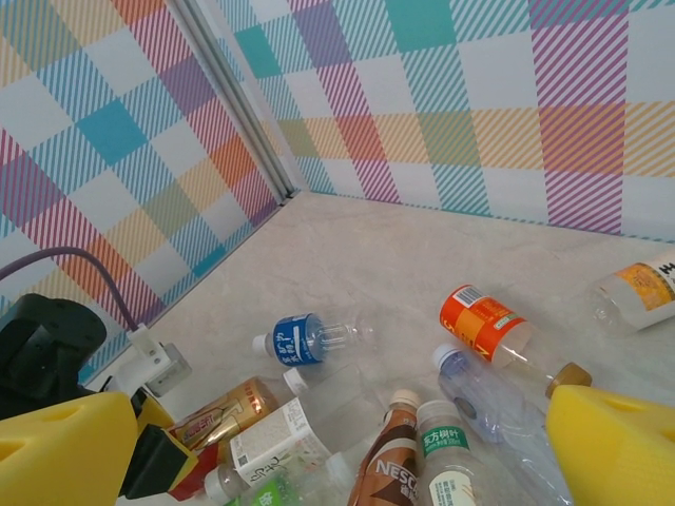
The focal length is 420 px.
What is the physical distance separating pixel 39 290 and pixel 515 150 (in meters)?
0.781

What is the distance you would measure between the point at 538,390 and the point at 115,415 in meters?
0.403

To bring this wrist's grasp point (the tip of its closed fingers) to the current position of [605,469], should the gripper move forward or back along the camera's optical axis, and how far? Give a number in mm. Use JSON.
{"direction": "back", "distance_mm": 18}

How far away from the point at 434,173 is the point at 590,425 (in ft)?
2.027

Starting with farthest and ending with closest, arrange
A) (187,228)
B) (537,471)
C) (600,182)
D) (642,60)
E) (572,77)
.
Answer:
(187,228) → (600,182) → (572,77) → (642,60) → (537,471)

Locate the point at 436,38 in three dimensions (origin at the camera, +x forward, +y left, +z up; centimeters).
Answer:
(50.9, -12.8, 26.7)

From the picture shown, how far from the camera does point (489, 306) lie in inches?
16.90

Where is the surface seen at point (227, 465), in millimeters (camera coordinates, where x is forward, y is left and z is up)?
(409, 105, -210)

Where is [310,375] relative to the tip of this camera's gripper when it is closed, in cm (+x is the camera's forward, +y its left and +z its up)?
(43.8, 3.0, -12.0)

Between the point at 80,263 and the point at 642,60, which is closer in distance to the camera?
the point at 642,60

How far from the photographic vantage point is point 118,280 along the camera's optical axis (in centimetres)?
78.7

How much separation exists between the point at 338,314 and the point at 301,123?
1.329 feet

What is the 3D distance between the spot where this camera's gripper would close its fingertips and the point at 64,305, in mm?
338

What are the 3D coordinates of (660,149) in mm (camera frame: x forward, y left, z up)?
(429, -343, 110)

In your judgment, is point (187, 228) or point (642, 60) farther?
point (187, 228)

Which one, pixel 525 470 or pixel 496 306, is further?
pixel 496 306

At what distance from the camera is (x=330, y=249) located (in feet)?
2.377

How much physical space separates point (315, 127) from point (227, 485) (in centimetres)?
60.6

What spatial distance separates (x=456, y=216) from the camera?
2.156 feet

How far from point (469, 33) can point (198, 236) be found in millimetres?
643

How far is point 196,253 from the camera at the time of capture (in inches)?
35.06

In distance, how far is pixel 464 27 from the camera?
47.8 centimetres

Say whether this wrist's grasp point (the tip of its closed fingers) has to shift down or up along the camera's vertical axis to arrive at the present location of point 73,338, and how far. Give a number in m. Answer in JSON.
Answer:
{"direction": "down", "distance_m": 0.031}

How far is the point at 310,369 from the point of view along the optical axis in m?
0.538

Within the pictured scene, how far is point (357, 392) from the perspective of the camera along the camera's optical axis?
0.485m

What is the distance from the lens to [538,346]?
393 mm

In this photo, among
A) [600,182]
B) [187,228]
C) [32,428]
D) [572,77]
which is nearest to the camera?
[32,428]
